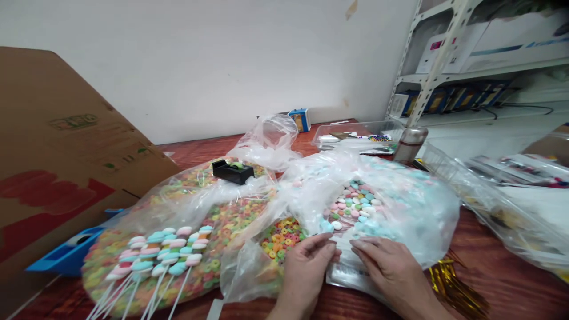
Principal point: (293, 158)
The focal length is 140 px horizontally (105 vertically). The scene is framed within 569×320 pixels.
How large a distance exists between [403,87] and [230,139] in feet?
4.282

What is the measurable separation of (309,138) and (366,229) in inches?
27.20

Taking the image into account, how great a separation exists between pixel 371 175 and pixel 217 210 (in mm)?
468

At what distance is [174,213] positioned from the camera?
1.309 feet

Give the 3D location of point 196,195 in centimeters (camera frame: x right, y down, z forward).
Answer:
(-29.4, 14.8, 42.5)

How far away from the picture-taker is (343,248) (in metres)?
0.304

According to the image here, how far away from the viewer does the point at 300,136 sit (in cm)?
95.9

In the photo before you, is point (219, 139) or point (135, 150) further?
point (219, 139)

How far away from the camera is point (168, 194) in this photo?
1.633ft

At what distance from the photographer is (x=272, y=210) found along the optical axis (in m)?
0.366

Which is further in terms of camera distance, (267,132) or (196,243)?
(267,132)

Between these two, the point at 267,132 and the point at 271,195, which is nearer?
the point at 271,195

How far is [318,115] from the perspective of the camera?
43.59 inches

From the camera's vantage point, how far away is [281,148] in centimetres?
65.2

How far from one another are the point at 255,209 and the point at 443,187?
54.4 centimetres

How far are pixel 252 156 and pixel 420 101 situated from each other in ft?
2.990

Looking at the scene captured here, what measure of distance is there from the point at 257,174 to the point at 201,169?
227 mm

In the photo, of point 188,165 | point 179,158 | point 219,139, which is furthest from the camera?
point 219,139

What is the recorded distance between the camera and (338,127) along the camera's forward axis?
2.729 ft

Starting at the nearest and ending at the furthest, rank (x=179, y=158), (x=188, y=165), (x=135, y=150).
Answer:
(x=135, y=150) < (x=188, y=165) < (x=179, y=158)

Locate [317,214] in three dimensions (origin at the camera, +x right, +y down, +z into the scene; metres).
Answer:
(0.068, 0.203, 0.384)

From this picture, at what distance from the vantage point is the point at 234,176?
0.476 metres

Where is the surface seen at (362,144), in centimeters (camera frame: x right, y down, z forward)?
(30.6, -8.6, 61.7)
